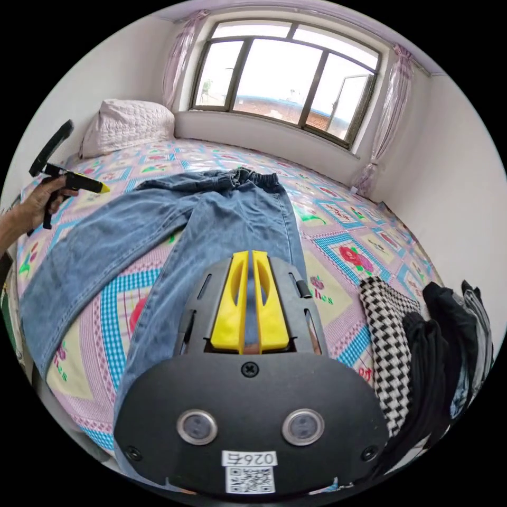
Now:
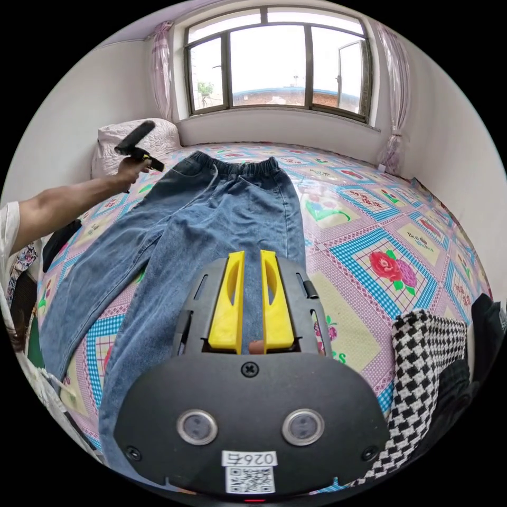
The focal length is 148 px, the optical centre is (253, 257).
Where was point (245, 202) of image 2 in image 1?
[252, 198]
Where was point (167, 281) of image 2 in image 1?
[204, 243]
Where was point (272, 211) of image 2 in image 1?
[273, 209]
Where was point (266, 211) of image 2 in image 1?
[268, 208]
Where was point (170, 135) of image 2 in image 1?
[166, 124]
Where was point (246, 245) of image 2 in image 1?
[259, 228]
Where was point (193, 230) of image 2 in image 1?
[222, 209]
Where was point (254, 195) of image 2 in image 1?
[260, 195]
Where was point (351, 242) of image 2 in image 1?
[327, 238]
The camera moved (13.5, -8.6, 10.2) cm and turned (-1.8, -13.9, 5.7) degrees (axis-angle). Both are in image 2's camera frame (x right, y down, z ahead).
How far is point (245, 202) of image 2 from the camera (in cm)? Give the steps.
Same point in image 1: (252, 198)
Lens distortion: small
Without the rotation = (252, 198) rotated by (1.8, 13.9, -5.7) degrees = (282, 190)
Shift in x = 282 - 245 = 37 px
Pixels from centre = 282 - 253 = 29 px
Depth = (focal length * move right - pixels from centre * move ahead) / shift = (148 * 13.5 - 29 * 10.2) / 37 = (1998 - 295.8) / 37 = 1702.2 / 37 = 46.0 cm
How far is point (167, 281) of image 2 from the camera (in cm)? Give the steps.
Same point in image 1: (204, 243)
Lens distortion: too large to triangulate
Depth ~ 26.4 cm
